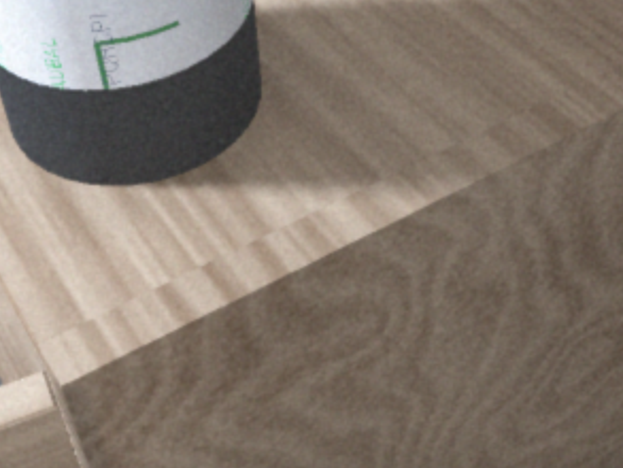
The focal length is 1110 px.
What's the range from the camera to the spot at pixel [26, 383]?
1. 5 cm 2. 10 cm 3. 30 cm 4. 17 cm
Answer: 3.
depth of the spot at pixel [164, 186]
1. 35 cm 2. 67 cm
Answer: 1.
From where this photo was taken, how far away is the spot at pixel [300, 28]?
1. 27 cm 2. 60 cm 3. 40 cm
Answer: 3.
The spot at pixel [500, 120] is how far from the spot at pixel [581, 84]?
1. 3 cm 2. 1 cm 3. 2 cm
Answer: 1.
Distance, the spot at pixel [164, 186] to the spot at pixel [621, 128]?
1. 15 cm 2. 30 cm 3. 4 cm 4. 7 cm
Answer: 1.
What is the Euclidean distance between the spot at pixel [300, 28] and the spot at pixel [345, 120]?
1. 5 cm 2. 10 cm 3. 3 cm
Answer: 1.
distance from camera to the spot at pixel [345, 120]?
1. 37 cm 2. 58 cm
Answer: 1.
